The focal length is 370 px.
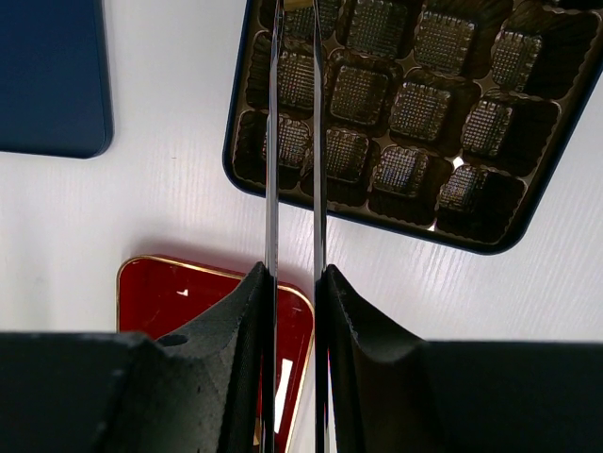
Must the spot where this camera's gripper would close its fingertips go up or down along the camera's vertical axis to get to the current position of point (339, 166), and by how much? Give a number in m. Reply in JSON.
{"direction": "up", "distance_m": 0.060}

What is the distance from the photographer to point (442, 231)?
22.1 cm

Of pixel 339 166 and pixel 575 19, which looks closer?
pixel 575 19

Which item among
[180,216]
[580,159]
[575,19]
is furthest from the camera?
[180,216]

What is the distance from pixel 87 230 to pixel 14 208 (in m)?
0.07

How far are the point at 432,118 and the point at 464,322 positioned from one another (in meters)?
0.16

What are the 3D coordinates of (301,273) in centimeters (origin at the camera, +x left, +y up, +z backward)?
(0.1, -3.8, -29.8)

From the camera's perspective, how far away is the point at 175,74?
0.26 m

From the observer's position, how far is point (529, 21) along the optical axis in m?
0.21

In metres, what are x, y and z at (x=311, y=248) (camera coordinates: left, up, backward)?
(-0.007, -0.018, -0.290)

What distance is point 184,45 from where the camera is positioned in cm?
25.4

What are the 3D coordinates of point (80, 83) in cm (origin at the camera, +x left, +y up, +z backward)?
(16.3, 10.4, -26.7)

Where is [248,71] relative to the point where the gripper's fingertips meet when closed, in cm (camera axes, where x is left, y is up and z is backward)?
(2.8, 10.4, -5.5)

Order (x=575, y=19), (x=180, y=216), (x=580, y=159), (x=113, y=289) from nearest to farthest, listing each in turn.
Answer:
1. (x=575, y=19)
2. (x=580, y=159)
3. (x=180, y=216)
4. (x=113, y=289)

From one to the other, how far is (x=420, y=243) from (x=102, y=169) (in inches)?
10.05

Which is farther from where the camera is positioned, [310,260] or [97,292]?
[97,292]

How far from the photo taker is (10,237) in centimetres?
32.2

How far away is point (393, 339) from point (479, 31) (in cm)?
22.0

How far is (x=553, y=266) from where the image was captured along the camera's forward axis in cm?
27.1

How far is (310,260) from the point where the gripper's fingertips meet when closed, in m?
0.14

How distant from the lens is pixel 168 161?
282mm

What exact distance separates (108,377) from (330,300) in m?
0.08

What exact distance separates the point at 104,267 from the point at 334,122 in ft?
0.77

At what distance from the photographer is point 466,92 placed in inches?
8.22

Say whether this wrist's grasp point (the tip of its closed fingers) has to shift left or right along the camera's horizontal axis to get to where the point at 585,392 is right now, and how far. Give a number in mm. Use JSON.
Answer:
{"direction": "right", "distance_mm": 27}

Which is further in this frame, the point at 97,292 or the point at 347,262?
the point at 97,292

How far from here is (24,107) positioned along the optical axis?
10.93 inches
